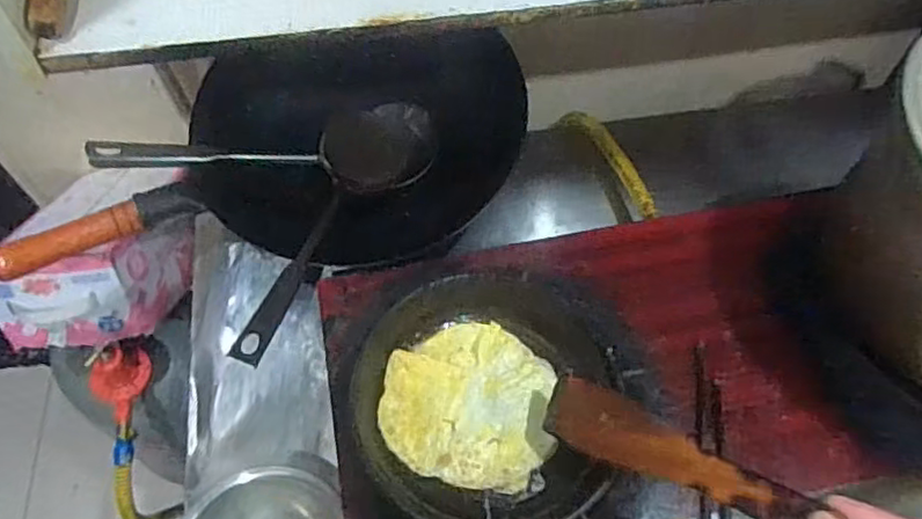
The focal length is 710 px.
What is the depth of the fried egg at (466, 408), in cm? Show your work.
Edges: (377, 401), (549, 401)
Real span ≈ 13.7 cm
Span in the image = 549 - 377 = 172 px
Distance = focal length · real span / span in the image = 710 · 13.7 / 172 = 56.6 cm
